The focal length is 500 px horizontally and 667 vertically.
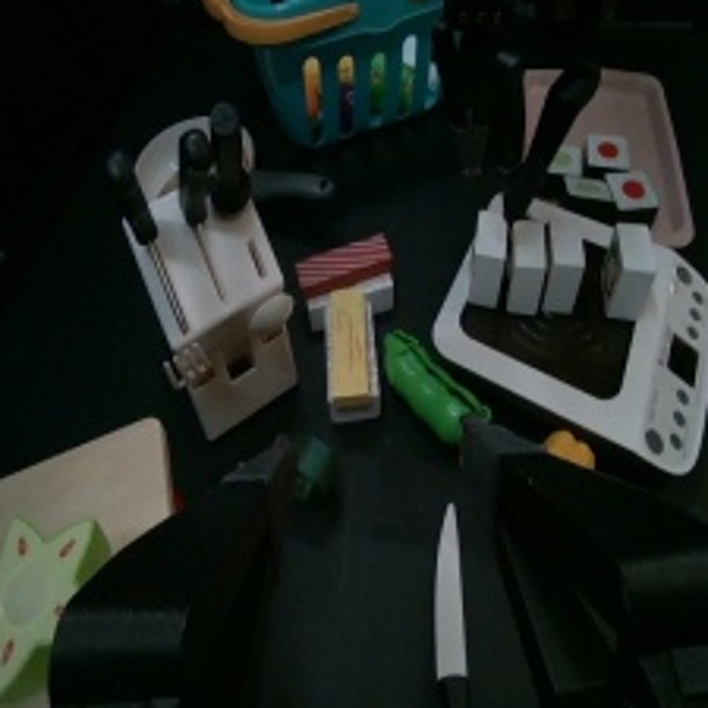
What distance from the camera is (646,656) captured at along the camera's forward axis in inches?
2.71

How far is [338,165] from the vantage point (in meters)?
0.435

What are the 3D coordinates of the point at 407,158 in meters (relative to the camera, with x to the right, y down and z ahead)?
(0.047, -0.128, 0.432)

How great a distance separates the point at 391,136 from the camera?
448 mm

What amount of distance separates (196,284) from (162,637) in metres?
0.195

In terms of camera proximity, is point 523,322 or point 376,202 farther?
point 376,202

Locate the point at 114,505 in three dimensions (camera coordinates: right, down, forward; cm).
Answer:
(-9.9, 4.7, 20.5)

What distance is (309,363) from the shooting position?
33.5 cm

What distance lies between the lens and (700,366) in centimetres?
29.0

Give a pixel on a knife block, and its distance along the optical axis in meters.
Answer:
(212, 265), 0.252 meters

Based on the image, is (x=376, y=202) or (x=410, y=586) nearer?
(x=410, y=586)

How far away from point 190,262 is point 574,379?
0.727 ft

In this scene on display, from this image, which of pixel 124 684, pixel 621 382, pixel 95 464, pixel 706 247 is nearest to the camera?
pixel 124 684

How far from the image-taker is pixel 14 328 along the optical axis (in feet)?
1.212

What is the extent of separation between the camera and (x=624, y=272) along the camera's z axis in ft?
0.935

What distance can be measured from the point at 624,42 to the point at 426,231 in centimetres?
30.4

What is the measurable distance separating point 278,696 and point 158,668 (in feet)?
0.656

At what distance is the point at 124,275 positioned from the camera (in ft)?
1.272
